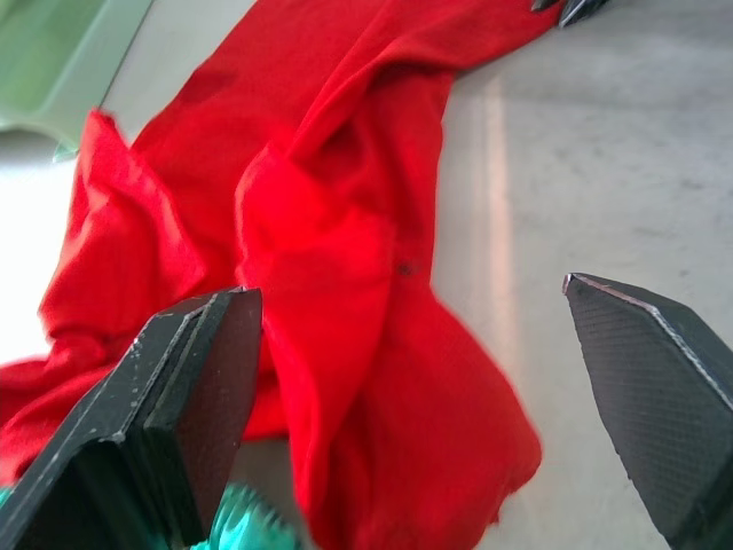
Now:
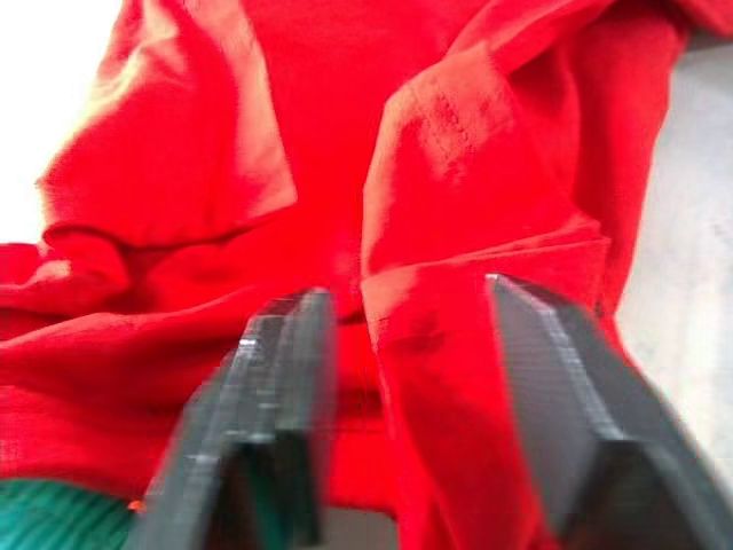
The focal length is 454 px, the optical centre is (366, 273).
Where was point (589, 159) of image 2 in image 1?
[386, 177]
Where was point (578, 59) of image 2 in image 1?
[367, 117]
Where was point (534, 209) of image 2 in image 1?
[333, 218]
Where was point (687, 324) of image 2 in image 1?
[491, 263]
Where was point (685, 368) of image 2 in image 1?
[493, 292]
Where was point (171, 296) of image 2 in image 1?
hidden
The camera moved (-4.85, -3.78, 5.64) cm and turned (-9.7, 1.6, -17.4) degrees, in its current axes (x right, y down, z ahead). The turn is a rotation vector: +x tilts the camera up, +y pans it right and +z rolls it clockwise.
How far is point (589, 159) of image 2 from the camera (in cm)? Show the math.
In image 1: (386, 177)
Lens distortion: small
Without the rotation = (386, 177) rotated by (9.7, -1.6, 17.4) degrees = (415, 104)
Disparity in x = 415 - 589 = -174 px
Pixels from centre = 415 - 366 = 49 px
Depth = (focal length × move right - pixels from centre × move ahead) / disparity = (454 × (-4.85) - 49 × 5.64) / (-174) = (-2201.9 - 276.36) / (-174) = -2478.26 / (-174) = 14.2 cm
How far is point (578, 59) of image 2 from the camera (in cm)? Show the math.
In image 1: (367, 117)
Lens distortion: small
Without the rotation = (367, 117) rotated by (9.7, -1.6, 17.4) degrees = (416, 33)
Disparity in x = 416 - 578 = -162 px
Pixels from centre = 416 - 366 = 50 px
Depth = (focal length × move right - pixels from centre × move ahead) / disparity = (454 × (-4.85) - 50 × 5.64) / (-162) = (-2201.9 - 282) / (-162) = -2483.9 / (-162) = 15.3 cm
